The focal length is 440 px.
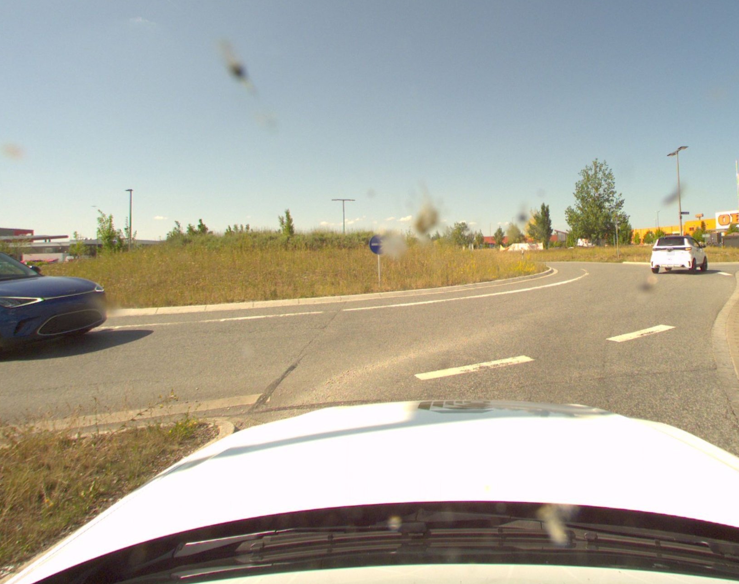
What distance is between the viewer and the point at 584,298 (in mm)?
9481

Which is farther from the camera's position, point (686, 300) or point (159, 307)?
point (159, 307)

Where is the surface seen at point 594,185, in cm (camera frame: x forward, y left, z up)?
(4678, -2622, 1201)

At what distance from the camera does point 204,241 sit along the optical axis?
19.8 m

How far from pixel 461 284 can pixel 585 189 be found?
140 feet

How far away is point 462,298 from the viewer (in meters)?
10.6

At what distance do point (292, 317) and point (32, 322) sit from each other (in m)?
3.78

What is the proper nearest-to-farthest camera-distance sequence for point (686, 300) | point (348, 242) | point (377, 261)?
1. point (686, 300)
2. point (377, 261)
3. point (348, 242)

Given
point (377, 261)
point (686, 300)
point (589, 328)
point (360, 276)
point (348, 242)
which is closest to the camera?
point (589, 328)

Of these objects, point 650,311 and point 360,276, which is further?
point 360,276

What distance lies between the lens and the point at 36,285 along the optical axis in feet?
26.0

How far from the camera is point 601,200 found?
47.1m

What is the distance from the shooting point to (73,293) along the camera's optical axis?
826 centimetres

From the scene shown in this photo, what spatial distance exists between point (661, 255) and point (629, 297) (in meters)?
7.58

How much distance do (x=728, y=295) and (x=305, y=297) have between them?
9.96 metres

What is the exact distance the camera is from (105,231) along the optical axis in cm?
5191

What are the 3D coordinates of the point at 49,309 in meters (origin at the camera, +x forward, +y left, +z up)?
(7.77, 4.74, -0.19)

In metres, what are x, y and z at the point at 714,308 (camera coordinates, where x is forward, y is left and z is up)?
(7.29, -6.37, -0.37)

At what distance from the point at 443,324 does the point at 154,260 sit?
41.5ft

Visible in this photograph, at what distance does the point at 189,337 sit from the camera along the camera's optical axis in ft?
26.0

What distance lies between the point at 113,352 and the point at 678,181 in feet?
95.4

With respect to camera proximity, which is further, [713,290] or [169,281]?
[169,281]

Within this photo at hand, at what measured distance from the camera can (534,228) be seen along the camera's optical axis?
61.7 meters
